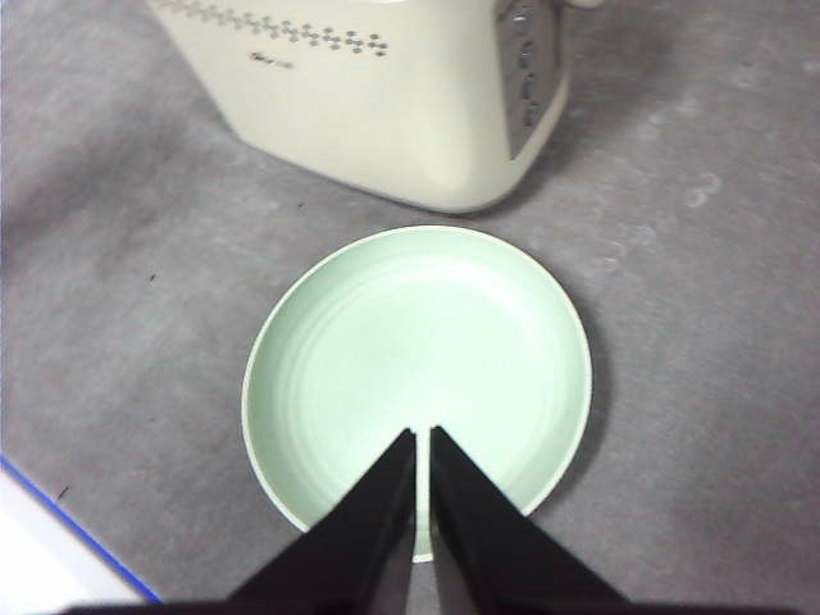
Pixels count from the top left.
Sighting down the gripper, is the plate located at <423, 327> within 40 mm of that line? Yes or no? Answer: no
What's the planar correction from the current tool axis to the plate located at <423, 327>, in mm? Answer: right 2 mm, then down 74 mm
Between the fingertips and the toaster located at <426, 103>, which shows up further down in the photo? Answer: the fingertips
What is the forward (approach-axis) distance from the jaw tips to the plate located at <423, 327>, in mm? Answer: 234 mm
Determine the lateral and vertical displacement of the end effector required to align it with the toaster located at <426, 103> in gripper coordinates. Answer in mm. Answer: right 3 mm, then up 61 mm
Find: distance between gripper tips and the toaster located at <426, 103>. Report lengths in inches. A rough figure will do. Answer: 9 in
